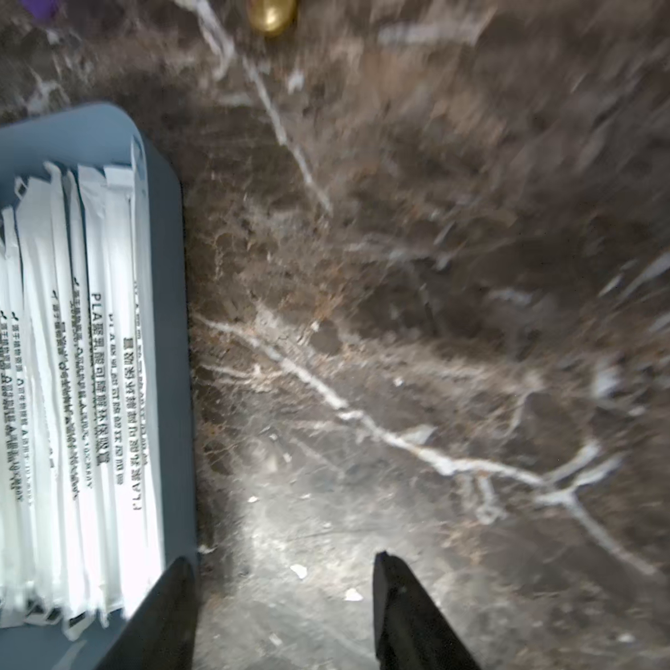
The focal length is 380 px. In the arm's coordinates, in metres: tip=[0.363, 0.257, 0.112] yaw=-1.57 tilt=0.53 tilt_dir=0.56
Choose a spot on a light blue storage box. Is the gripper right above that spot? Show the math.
Light blue storage box: pixel (88, 136)
Spot straight below the gripper: (344, 457)
Gap right in the picture: about -0.123 m
Gap up in the picture: about 0.148 m
Picture right, in the arm's axes = (cos(yaw), sin(yaw)) = (cos(-1.57), sin(-1.57)) = (0.001, -1.000)
Picture up, in the arm's axes = (-sin(yaw), cos(yaw)) = (1.000, 0.001)
Move = gap right * picture right + gap up * picture up = -0.123 * (0.001, -1.000) + 0.148 * (1.000, 0.001) = (0.148, 0.123) m
New position = tip + move = (0.363, 0.257) + (0.148, 0.123) = (0.511, 0.380) m
Distance to move = sqrt(0.148^2 + 0.123^2) = 0.192 m
Lined up (within 0.02 m)? 0.192 >= 0.02, so no
